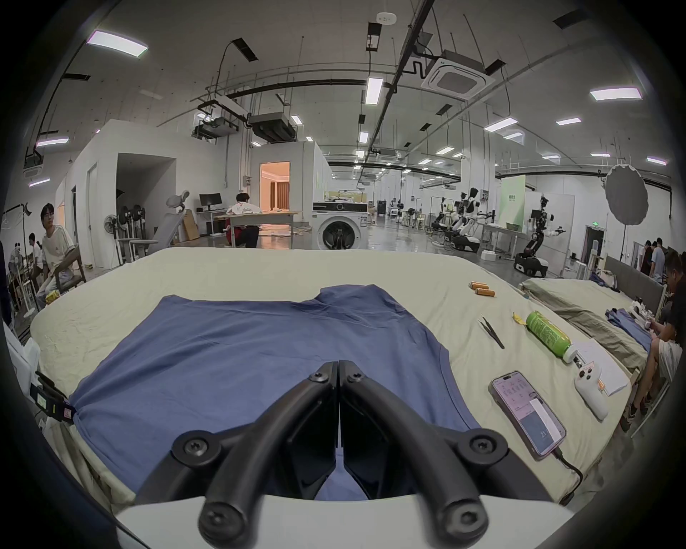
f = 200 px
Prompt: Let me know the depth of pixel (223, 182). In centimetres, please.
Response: The camera is 566.3 centimetres from pixel (223, 182).

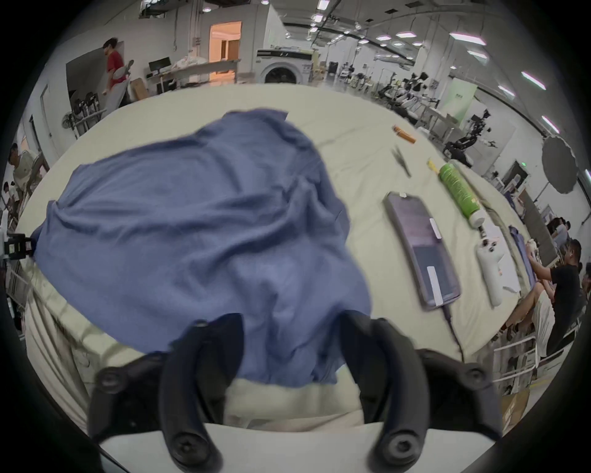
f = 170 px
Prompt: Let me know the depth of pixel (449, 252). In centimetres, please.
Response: The camera is 19.9 centimetres from pixel (449, 252).

